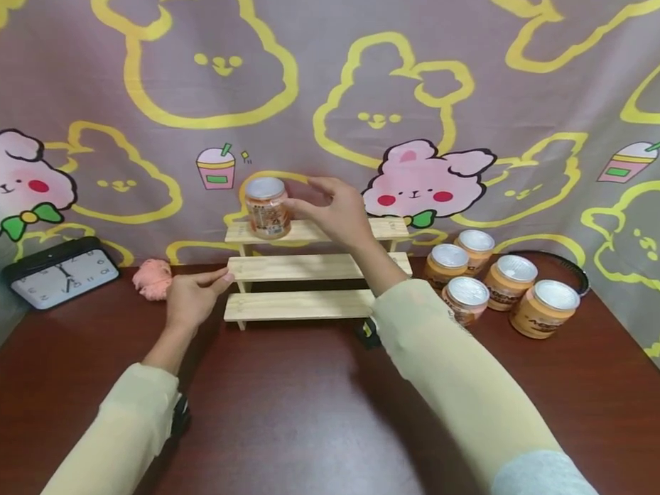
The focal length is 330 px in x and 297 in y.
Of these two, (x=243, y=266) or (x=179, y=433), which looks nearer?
(x=179, y=433)

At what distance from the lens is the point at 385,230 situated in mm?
557

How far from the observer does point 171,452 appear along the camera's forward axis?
41.6cm

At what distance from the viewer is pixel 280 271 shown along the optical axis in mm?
548

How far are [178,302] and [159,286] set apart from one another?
161 mm

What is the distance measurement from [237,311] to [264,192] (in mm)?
213

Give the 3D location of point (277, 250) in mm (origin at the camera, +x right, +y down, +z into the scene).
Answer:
(-100, 7, 634)

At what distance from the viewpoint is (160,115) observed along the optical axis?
1.375ft

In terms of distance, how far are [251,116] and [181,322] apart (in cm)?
30.9

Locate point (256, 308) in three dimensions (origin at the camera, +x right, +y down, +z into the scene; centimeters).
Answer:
(-11.7, 10.8, 53.1)

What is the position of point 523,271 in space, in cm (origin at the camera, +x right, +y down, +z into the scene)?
(29.6, 4.0, 52.4)

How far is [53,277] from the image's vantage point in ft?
1.824

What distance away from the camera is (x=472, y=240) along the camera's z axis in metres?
0.583

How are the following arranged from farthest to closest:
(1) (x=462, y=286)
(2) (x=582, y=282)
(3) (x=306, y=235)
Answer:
(2) (x=582, y=282) → (3) (x=306, y=235) → (1) (x=462, y=286)

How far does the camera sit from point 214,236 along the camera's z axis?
61.0cm

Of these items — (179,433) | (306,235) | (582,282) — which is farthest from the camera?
(582,282)

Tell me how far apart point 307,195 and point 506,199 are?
1.052ft

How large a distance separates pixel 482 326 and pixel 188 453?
1.608ft

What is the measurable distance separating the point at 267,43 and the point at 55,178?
0.389 m

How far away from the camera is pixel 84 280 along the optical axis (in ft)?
1.959

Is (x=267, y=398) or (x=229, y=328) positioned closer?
(x=267, y=398)

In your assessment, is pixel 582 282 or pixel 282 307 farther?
pixel 582 282

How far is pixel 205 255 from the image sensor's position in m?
0.634
